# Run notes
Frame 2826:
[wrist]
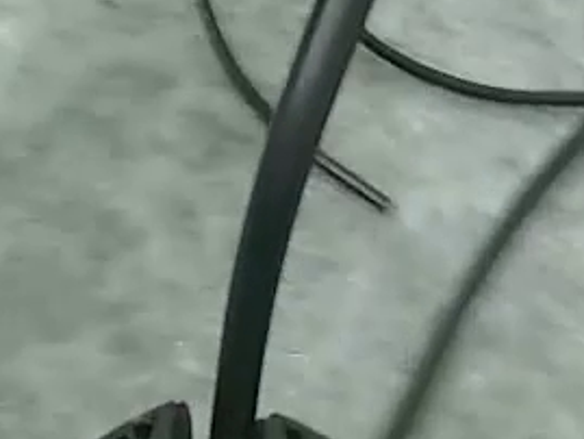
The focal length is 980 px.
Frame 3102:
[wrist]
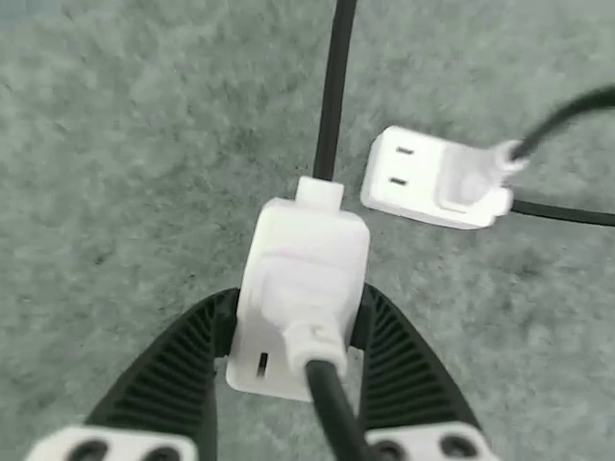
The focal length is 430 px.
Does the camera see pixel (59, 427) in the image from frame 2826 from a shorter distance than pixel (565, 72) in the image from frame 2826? Yes.
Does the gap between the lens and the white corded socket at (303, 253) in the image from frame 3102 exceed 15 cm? No.
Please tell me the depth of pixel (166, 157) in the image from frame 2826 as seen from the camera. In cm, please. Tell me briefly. Estimated at 22.2 cm.
